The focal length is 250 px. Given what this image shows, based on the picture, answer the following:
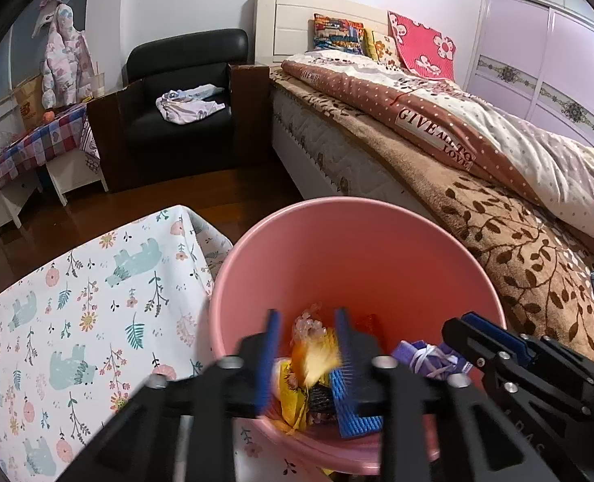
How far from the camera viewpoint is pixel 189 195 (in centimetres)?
109.7

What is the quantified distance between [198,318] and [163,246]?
89 mm

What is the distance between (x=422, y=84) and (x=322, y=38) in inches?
47.84

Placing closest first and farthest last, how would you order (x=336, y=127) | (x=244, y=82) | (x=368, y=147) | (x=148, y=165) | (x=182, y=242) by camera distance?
(x=182, y=242), (x=368, y=147), (x=336, y=127), (x=244, y=82), (x=148, y=165)

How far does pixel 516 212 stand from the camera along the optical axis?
287 millimetres

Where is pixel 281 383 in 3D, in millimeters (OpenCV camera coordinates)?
(-19, 160, 249)

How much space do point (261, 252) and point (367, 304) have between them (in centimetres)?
17.4

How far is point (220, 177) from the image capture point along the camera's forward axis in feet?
3.933

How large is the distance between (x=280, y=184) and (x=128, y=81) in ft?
4.237

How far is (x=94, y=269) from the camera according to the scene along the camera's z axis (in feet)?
0.625

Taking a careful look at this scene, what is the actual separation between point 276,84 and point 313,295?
104.5 cm

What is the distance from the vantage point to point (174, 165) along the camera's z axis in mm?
1116

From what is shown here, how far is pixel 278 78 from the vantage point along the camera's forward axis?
1.008 m

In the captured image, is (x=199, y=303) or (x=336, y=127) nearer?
(x=199, y=303)

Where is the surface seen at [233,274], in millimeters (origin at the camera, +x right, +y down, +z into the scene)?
(-44, 23, 169)

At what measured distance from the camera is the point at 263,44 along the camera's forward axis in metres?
1.262

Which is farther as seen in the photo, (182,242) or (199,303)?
(182,242)

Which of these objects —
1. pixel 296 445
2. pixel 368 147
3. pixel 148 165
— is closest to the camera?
pixel 296 445

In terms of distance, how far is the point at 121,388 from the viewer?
125mm

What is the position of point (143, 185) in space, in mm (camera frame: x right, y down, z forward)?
(-819, -305, 1132)

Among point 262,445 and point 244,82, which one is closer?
point 262,445

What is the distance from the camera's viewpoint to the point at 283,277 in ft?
0.777

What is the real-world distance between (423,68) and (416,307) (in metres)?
2.076
